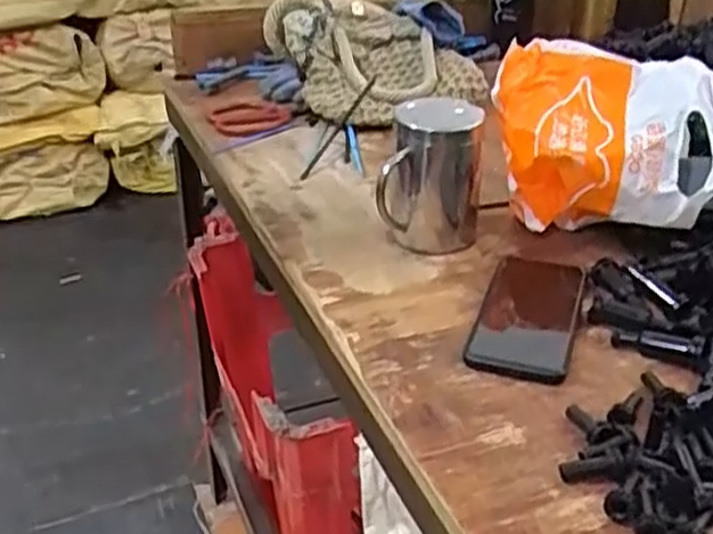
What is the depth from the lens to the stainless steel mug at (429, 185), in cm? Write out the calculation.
Edges: (434, 97), (423, 254)
Physical size across the view ≈ 13.8 cm
Size in the image = √((434 − 423)² + (254 − 97)²) = 157 px
Focal length ≈ 860 px
Distance = focal length × physical size / size in the image = 860 × 13.8 / 157 = 75.6 cm
